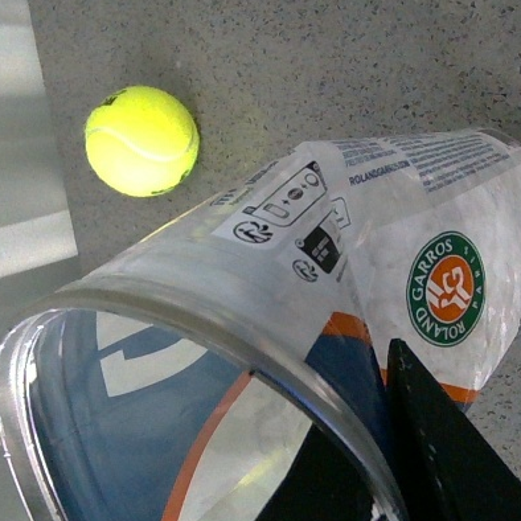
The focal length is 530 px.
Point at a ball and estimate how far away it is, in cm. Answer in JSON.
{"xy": [142, 136], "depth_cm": 31.1}
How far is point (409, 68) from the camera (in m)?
0.257
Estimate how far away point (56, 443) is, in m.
0.105
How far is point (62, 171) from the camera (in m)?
0.478
